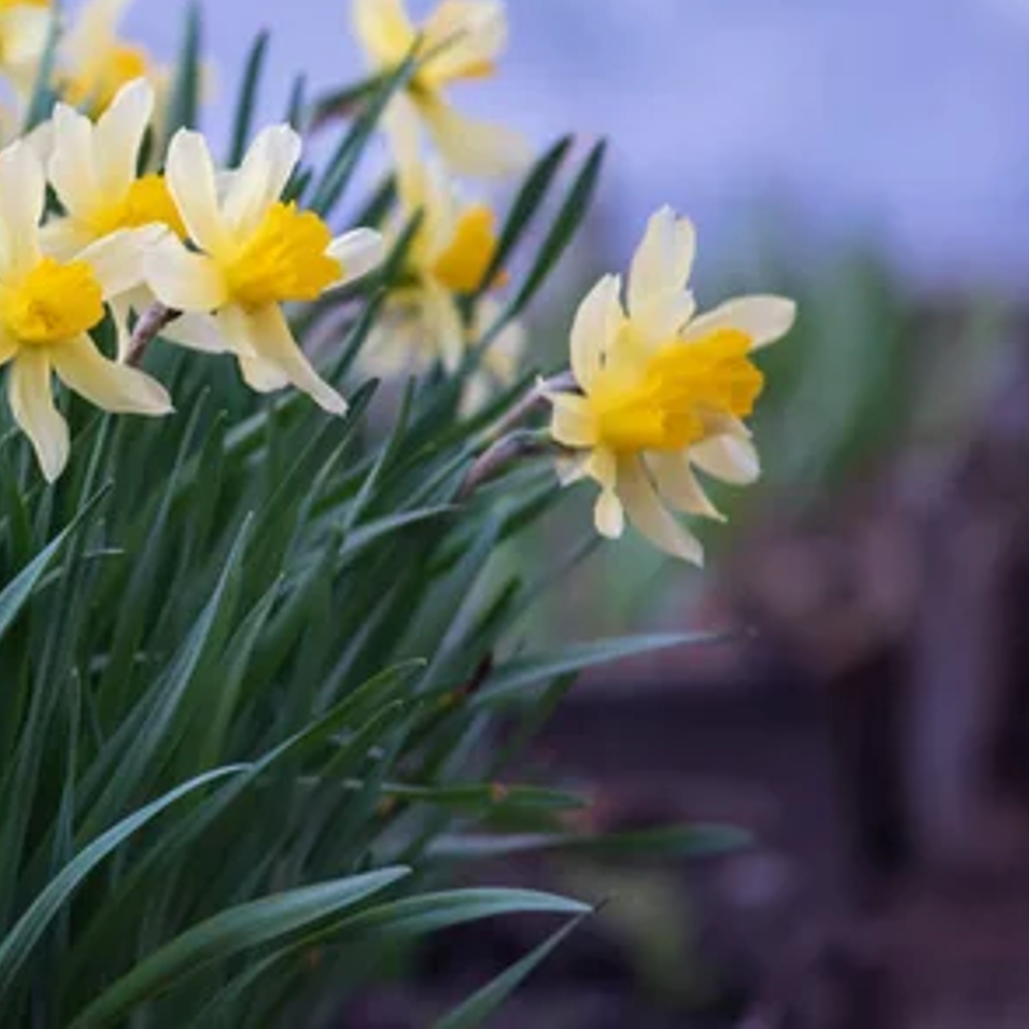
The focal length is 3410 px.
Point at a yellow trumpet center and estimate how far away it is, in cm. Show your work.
Pixel: (677, 393)
Endpoints: (600, 425), (750, 362)
Span in the image = √((750 − 600)² + (425 − 362)²) = 163 px
Real span ≈ 3.8 cm
Distance = focal length × real span / span in the image = 3410 × 3.8 / 163 = 79.5 cm
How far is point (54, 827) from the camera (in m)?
0.760
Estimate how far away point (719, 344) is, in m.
0.790
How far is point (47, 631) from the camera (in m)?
0.750
